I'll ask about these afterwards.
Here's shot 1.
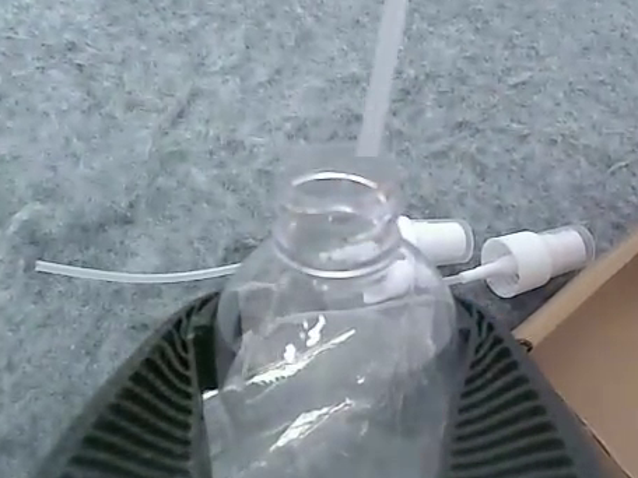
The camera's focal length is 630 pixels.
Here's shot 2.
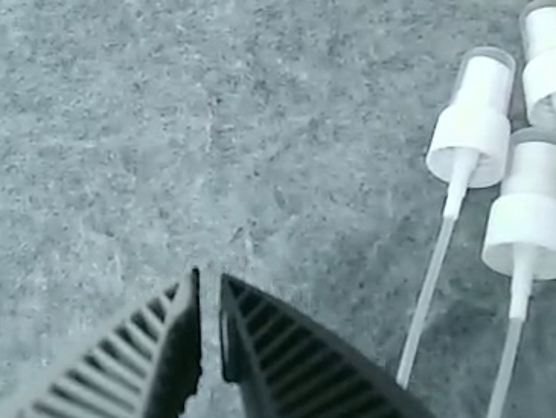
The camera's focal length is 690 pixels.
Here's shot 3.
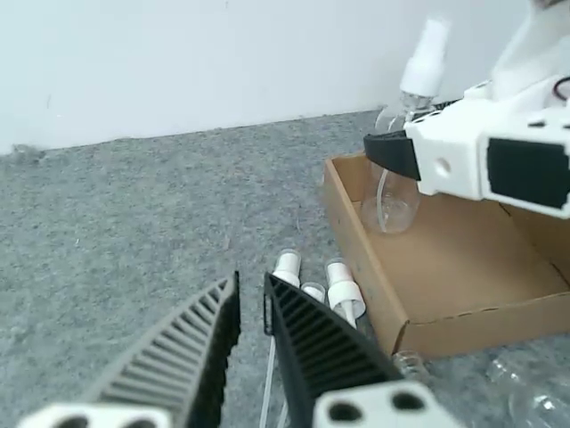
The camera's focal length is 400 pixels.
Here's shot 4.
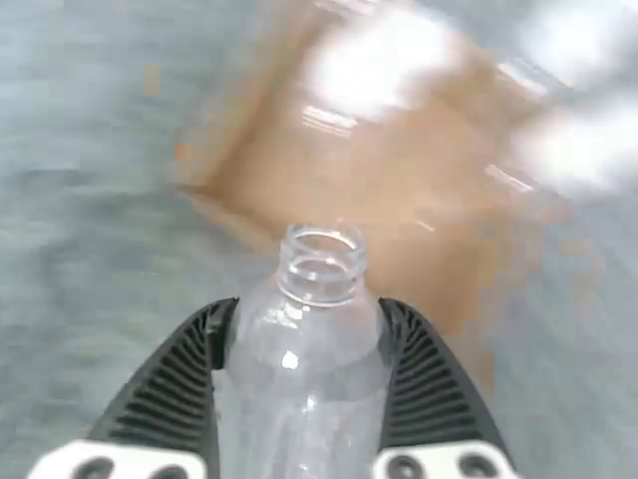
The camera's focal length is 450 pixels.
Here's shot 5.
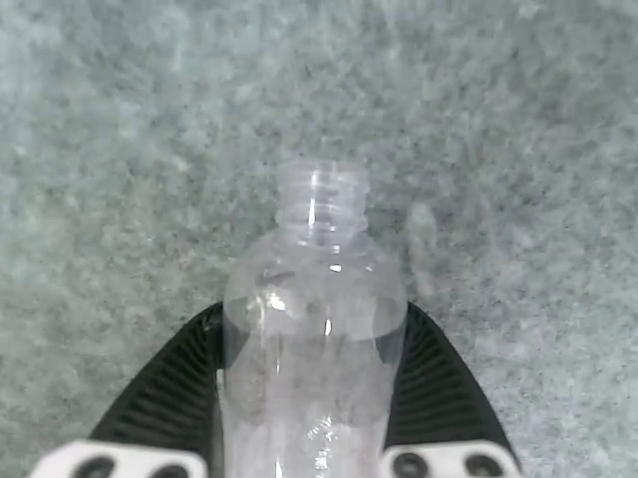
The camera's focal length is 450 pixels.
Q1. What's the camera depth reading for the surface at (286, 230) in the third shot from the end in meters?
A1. 0.368

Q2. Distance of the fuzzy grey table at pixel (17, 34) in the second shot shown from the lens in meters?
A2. 0.231

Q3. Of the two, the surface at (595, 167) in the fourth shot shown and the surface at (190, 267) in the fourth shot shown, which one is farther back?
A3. surface at (595, 167) in the fourth shot shown

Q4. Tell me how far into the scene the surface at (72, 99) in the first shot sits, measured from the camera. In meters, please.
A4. 0.261

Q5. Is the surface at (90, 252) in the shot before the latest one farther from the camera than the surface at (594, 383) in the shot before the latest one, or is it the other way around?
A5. surface at (594, 383) in the shot before the latest one

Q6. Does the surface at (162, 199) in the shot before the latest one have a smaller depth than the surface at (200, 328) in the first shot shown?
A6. No

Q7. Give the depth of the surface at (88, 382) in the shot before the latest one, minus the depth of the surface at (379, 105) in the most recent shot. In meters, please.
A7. 0.133

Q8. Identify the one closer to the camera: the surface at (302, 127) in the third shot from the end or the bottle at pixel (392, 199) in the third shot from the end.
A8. bottle at pixel (392, 199) in the third shot from the end

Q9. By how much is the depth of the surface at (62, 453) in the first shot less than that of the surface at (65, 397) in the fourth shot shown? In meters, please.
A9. 0.145

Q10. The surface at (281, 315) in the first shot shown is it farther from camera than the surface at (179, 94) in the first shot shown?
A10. No

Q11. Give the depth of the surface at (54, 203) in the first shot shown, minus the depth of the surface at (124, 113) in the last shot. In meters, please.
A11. 0.133

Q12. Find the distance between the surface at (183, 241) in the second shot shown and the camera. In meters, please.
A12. 0.200

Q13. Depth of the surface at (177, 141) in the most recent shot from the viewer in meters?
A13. 0.110

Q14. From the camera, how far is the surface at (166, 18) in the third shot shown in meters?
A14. 0.441

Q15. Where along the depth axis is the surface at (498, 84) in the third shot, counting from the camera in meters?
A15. 0.198

